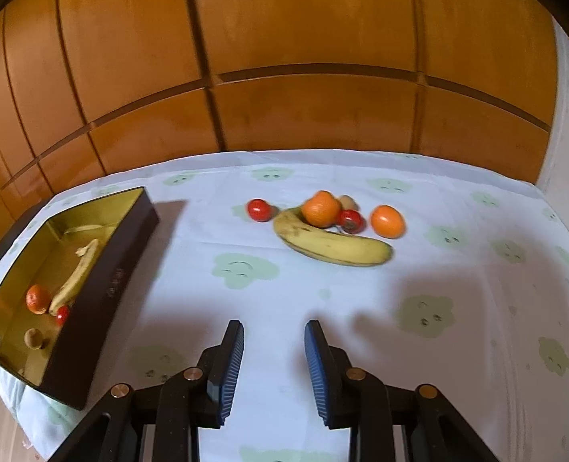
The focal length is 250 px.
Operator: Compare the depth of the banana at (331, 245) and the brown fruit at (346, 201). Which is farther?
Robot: The brown fruit
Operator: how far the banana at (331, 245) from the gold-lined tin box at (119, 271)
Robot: 0.218 m
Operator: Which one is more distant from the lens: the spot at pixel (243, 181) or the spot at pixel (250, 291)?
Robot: The spot at pixel (243, 181)
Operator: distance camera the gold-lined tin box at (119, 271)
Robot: 0.215 m
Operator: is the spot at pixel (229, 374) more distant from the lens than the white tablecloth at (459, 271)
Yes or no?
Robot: No
